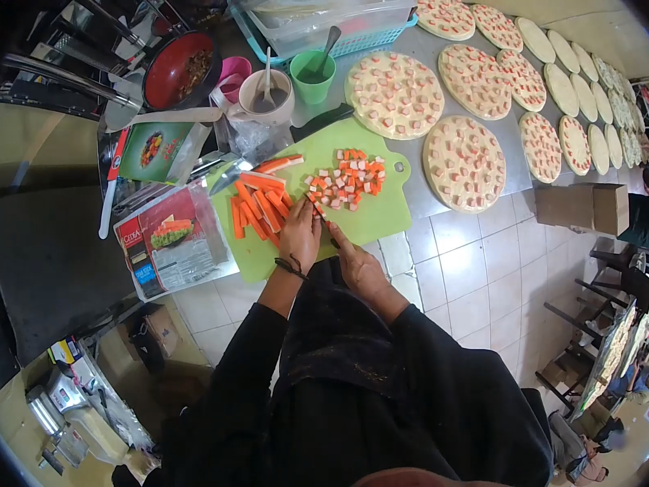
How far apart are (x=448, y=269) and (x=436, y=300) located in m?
0.189

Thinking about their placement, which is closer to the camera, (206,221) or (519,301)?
(206,221)

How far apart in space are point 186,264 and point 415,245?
1.082 metres

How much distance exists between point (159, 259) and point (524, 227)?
1782 mm

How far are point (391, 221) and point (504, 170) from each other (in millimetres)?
297

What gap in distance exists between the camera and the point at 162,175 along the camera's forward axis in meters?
0.318

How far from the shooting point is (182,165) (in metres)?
0.337

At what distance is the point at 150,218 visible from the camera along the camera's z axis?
419 mm

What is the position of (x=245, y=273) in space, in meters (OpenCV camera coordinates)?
(-0.158, 0.058, 0.476)

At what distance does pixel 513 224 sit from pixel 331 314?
1.301 m

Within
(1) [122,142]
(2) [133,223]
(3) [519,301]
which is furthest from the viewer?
(3) [519,301]

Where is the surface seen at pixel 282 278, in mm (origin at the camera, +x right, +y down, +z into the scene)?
(-66, 54, 383)

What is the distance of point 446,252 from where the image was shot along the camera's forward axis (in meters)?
1.229

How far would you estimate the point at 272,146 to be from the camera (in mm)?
457

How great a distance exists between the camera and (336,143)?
0.435 m

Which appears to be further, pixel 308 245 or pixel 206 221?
pixel 206 221

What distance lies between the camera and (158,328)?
1.125 metres

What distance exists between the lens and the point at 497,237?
1.216 m

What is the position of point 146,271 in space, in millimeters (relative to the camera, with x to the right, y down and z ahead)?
(-381, 55, 432)

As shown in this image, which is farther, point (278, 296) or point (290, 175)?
point (290, 175)

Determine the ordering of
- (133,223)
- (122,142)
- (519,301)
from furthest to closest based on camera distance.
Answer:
(519,301), (133,223), (122,142)

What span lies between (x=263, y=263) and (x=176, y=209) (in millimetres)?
208

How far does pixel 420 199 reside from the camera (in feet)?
3.959
